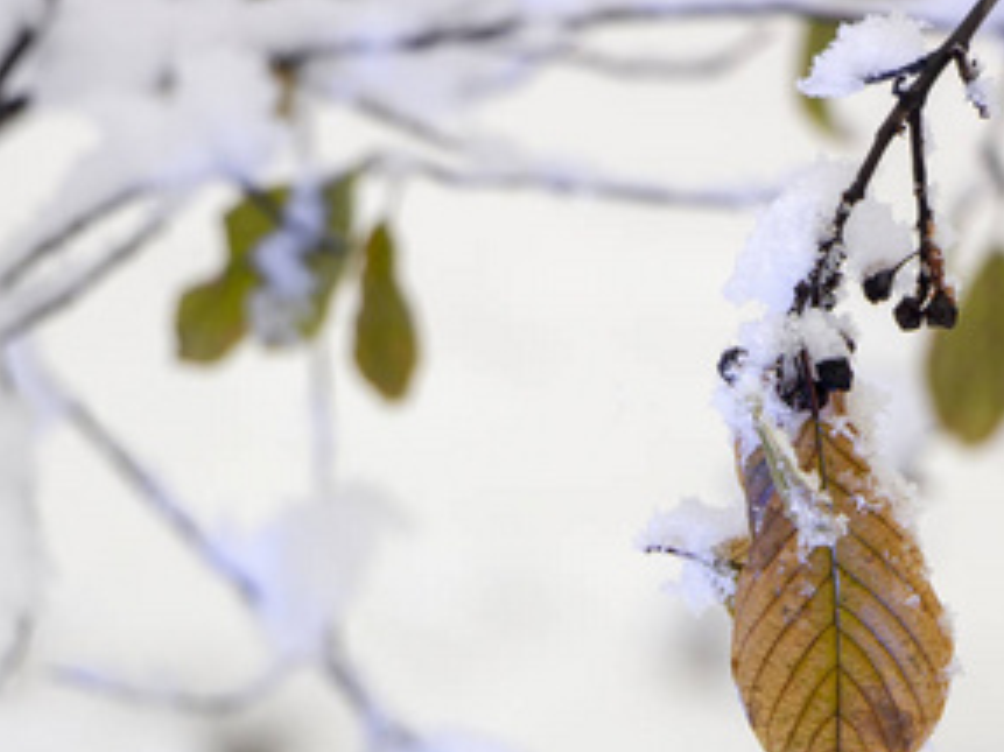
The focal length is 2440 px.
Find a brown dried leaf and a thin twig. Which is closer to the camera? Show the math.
Brown dried leaf: at (837, 624), depth ≈ 31.9 cm
Thin twig: at (575, 183), depth ≈ 52.2 cm
Comparison: 31.9 < 52.2
Answer: brown dried leaf
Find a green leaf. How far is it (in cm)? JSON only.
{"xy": [991, 351], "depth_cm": 54.9}
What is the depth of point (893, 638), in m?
0.320
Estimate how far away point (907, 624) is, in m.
0.319
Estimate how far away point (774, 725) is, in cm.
32.4
